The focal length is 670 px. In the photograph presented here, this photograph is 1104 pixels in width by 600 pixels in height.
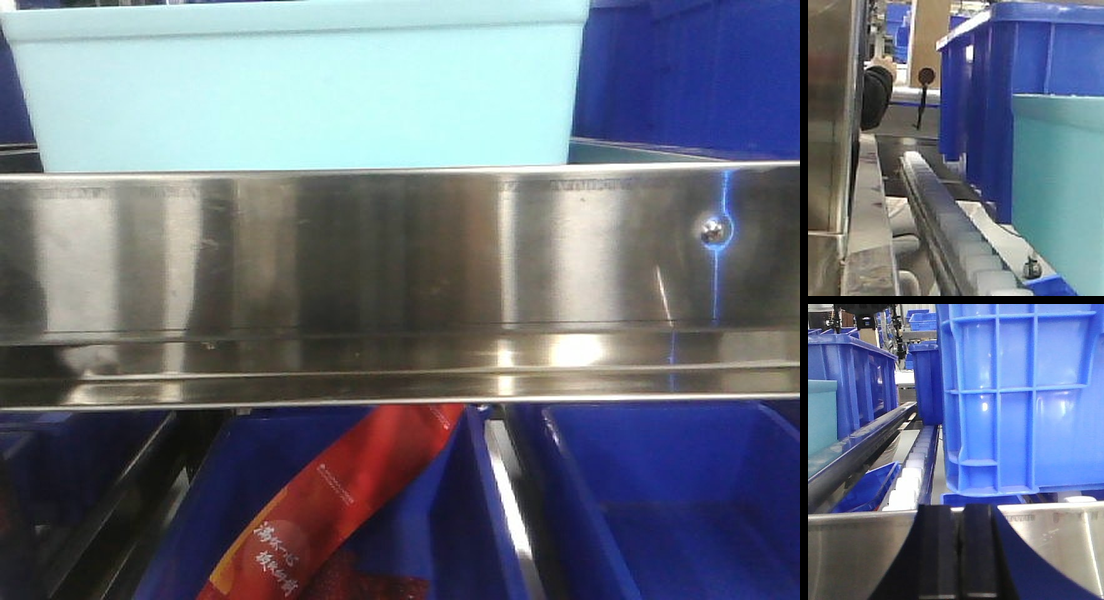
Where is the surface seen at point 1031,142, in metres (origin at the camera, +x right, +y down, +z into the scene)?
(0.054, -0.004, 0.508)

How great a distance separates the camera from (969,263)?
0.460 metres

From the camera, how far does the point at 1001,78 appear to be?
0.597 metres

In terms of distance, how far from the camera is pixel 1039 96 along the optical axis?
0.470 meters

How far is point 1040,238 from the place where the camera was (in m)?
0.471

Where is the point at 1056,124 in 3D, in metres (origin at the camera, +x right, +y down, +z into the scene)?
(0.059, -0.013, 0.412)

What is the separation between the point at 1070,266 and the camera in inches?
15.11

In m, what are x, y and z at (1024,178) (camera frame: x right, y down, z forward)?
(0.052, 0.024, 0.532)

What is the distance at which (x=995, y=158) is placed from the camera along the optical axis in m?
0.632

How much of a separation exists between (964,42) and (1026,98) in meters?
0.286

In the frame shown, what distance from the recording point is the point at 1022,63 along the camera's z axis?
1.869 feet

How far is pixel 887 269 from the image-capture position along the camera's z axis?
247mm

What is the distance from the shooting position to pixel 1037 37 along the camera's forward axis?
0.563 m
